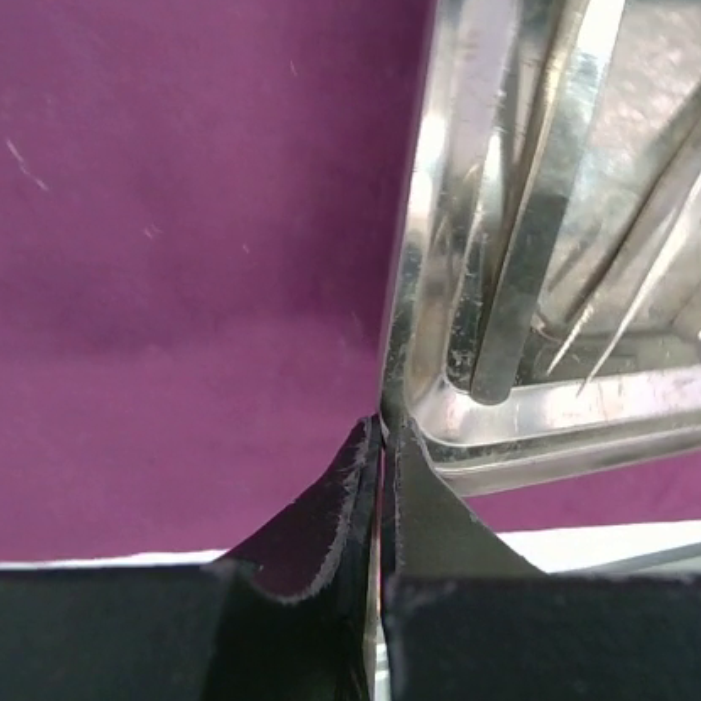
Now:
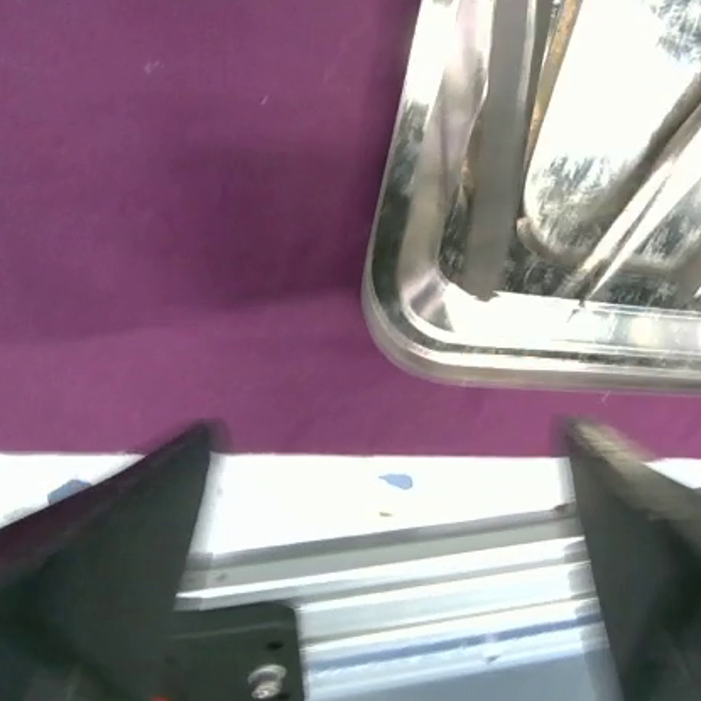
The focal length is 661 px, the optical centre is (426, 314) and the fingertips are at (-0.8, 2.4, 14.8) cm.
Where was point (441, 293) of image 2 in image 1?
[451, 401]
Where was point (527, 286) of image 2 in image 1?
[536, 373]
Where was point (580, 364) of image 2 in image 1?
[587, 439]
